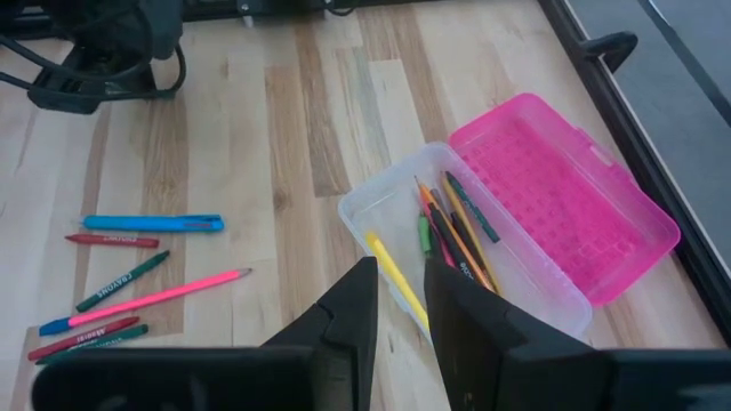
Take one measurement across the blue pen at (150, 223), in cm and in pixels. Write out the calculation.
Real size ≈ 13.5 cm
Opposite edges: (82, 223), (223, 223)
Apparent size = 223 − 82 = 141 px
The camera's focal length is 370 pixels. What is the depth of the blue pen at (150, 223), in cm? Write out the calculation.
Depth = focal length × real size ÷ apparent size = 370 × 13.5 ÷ 141 = 35.4 cm
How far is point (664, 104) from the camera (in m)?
1.663
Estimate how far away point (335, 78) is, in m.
0.461
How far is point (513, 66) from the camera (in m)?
0.480
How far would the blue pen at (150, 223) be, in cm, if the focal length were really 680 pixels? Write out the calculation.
Depth = focal length × real size ÷ apparent size = 680 × 13.5 ÷ 141 = 65.1 cm
